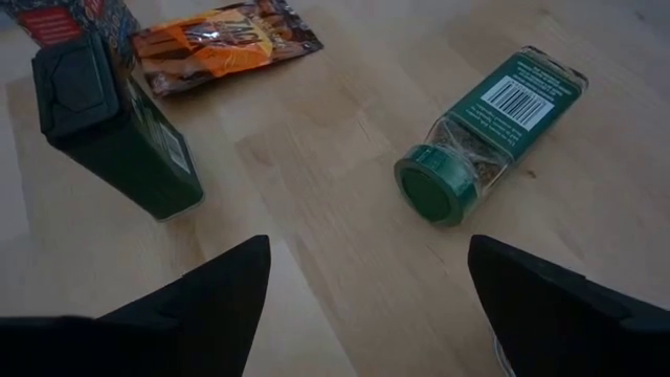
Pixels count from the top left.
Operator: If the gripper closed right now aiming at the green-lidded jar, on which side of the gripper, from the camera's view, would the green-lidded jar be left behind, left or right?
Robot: right
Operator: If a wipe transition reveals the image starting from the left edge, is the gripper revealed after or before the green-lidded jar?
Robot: before
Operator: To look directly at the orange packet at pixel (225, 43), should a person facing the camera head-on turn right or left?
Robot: right
